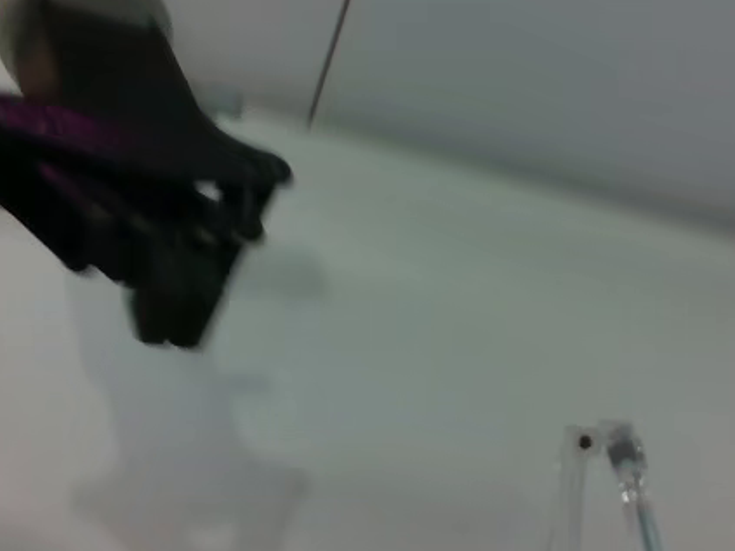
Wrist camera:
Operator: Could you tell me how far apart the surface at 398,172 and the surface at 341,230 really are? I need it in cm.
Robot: ~10.1 cm
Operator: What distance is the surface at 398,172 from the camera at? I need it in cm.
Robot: ~73.3 cm
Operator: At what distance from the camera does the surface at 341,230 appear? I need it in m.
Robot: ~0.650 m
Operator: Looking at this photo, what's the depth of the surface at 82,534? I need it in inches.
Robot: ~16.3 in
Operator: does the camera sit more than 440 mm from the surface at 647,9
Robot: yes
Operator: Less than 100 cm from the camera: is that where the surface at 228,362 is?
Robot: yes
